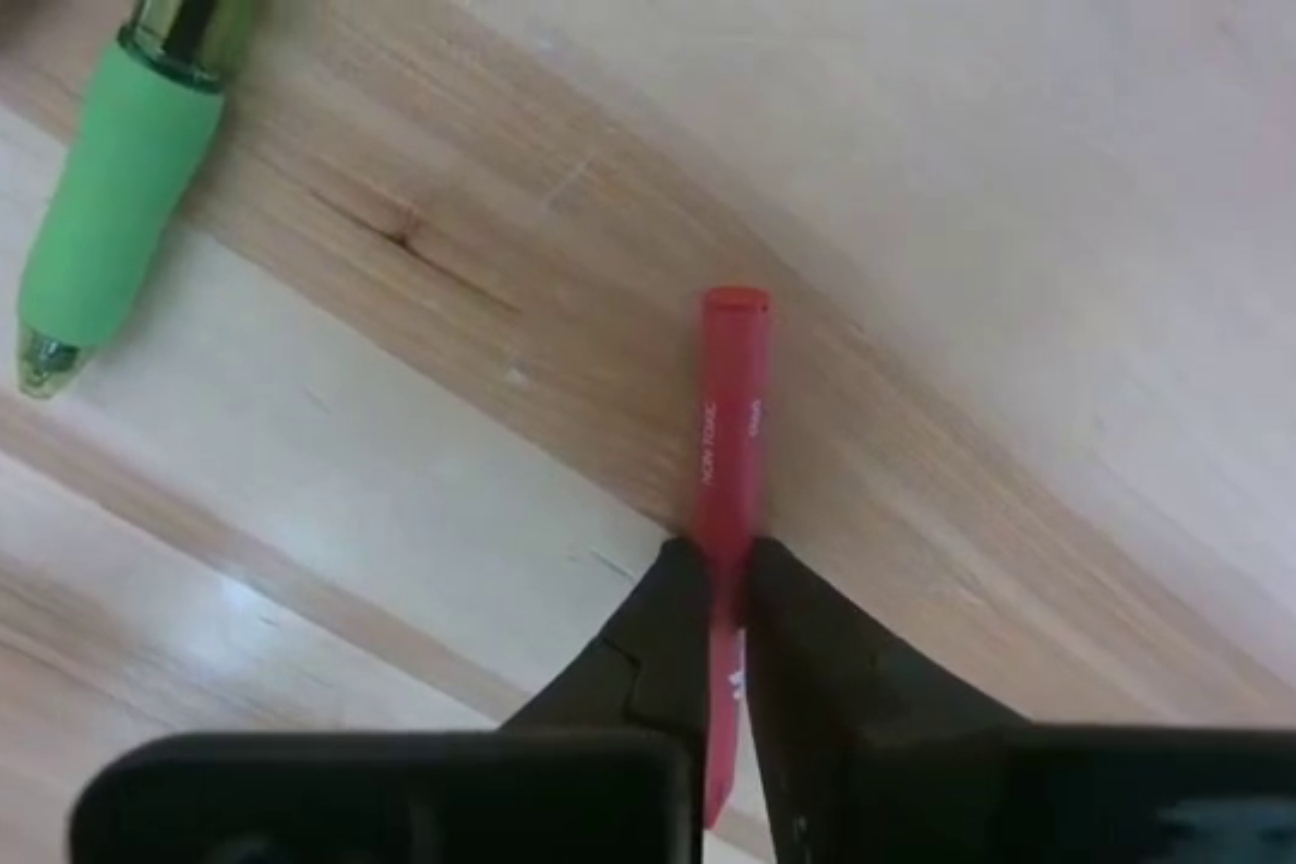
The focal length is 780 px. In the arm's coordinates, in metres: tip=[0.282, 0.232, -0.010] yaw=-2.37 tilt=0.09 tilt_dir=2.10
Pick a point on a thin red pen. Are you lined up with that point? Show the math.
Thin red pen: pixel (728, 457)
Where the gripper would land: (713, 556)
Offset right in the picture ~ 0.000 m
Offset up in the picture ~ 0.018 m
Picture right, in the arm's axes = (cos(yaw), sin(yaw)) = (cos(-2.37), sin(-2.37)) = (-0.717, -0.697)
Picture up, in the arm's axes = (-sin(yaw), cos(yaw)) = (0.697, -0.717)
Move = offset right * picture right + offset up * picture up = 0.000 * (-0.717, -0.697) + 0.018 * (0.697, -0.717) = (0.013, -0.013) m
Target = tip + move = (0.282, 0.232) + (0.013, -0.013) = (0.295, 0.219) m
Length of the move = sqrt(0.013**2 + (-0.013)**2) = 0.018 m
Lined up (within 0.02 m)? 0.018 < 0.02, so yes
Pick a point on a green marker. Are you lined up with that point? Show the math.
Green marker: pixel (114, 178)
Where the gripper would land: (713, 556)
Offset right in the picture ~ -0.068 m
Offset up in the picture ~ 0.052 m
Picture right, in the arm's axes = (cos(yaw), sin(yaw)) = (cos(-2.37), sin(-2.37)) = (-0.717, -0.697)
Picture up, in the arm's axes = (-sin(yaw), cos(yaw)) = (0.697, -0.717)
Move = offset right * picture right + offset up * picture up = -0.068 * (-0.717, -0.697) + 0.052 * (0.697, -0.717) = (0.085, 0.010) m
Target = tip + move = (0.282, 0.232) + (0.085, 0.010) = (0.367, 0.242) m
Length of the move = sqrt(0.085**2 + 0.010**2) = 0.086 m
Lined up (within 0.02 m)? 0.086 >= 0.02, so no
